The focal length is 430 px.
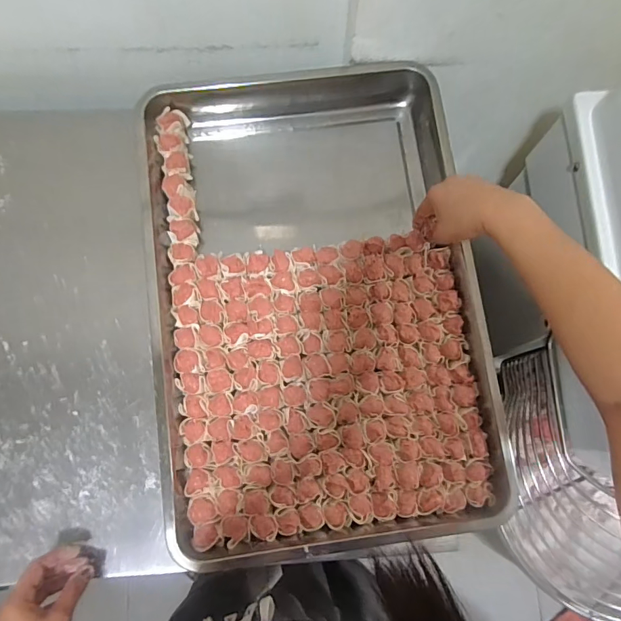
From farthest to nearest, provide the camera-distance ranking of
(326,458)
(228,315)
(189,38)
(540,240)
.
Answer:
(189,38)
(228,315)
(326,458)
(540,240)

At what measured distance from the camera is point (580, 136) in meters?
0.548

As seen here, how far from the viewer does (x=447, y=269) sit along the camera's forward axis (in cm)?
53.9

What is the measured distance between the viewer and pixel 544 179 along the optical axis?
25.09 inches

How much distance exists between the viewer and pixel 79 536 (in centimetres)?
47.8

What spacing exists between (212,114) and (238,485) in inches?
19.43

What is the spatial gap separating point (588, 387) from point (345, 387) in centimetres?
24.9

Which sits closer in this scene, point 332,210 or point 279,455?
point 279,455

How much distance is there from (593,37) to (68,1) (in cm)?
65.5

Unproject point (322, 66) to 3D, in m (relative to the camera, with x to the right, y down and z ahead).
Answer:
(0.020, -0.332, 0.636)

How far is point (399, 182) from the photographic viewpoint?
610 mm

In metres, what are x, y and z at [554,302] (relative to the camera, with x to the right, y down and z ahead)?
(0.207, -0.004, 0.357)

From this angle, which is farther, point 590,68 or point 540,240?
point 590,68

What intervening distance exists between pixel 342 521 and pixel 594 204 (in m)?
0.481

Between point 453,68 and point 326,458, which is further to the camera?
point 453,68

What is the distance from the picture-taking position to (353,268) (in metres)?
0.541

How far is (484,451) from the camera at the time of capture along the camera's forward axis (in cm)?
47.6

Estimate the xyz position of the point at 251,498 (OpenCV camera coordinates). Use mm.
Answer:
(-66, 217, 465)

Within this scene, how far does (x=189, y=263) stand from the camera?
0.542m

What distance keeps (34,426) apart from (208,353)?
0.231 meters

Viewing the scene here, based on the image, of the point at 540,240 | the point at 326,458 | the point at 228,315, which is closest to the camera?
the point at 540,240

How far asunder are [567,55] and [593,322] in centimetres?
48.6

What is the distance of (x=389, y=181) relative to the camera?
2.013 ft
